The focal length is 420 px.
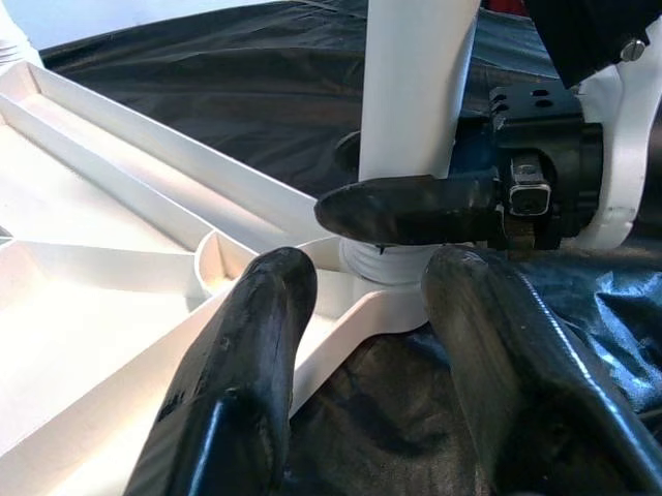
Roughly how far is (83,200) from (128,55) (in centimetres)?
29.8

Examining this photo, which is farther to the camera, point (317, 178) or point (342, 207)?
point (317, 178)

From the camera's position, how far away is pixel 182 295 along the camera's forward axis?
21.5cm

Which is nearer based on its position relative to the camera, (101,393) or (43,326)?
(101,393)

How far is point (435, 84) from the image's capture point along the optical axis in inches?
5.63

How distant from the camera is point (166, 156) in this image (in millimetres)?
308

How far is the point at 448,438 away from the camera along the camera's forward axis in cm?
15.8

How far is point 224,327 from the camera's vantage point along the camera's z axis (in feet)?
0.22

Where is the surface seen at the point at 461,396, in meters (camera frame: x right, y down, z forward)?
(0.025, 0.029, 0.082)

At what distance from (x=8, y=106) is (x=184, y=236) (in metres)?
0.24

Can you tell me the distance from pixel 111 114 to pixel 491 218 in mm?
316

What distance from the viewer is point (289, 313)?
81 mm

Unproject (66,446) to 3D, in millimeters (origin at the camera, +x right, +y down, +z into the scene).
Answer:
(-90, 67, 140)

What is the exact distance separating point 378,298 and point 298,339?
93mm

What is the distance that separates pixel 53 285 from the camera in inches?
8.74

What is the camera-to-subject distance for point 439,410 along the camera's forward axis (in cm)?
16.6

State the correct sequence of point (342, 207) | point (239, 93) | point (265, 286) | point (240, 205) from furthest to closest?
point (239, 93)
point (240, 205)
point (342, 207)
point (265, 286)

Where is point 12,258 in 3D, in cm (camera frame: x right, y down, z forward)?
(-16.8, 0.6, 21.8)

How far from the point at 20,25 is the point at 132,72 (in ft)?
0.49

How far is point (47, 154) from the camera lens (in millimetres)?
326

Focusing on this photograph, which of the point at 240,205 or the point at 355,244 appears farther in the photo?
the point at 240,205

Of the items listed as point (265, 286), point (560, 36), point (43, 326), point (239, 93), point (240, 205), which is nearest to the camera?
point (265, 286)

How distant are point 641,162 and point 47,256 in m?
0.27
